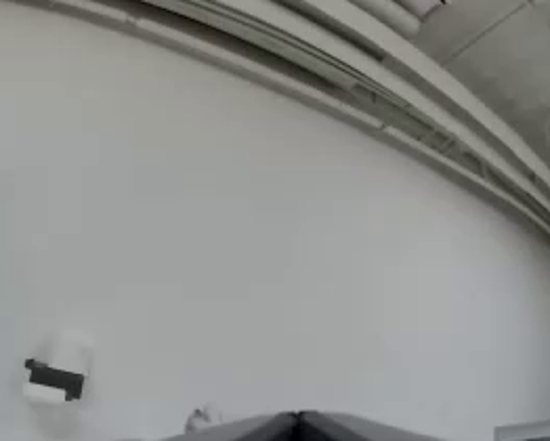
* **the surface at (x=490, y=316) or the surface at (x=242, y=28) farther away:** The surface at (x=490, y=316)
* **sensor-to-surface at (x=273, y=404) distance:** 1.02 m
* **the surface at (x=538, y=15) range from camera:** 1.16 m
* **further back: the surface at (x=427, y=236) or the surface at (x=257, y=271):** The surface at (x=427, y=236)
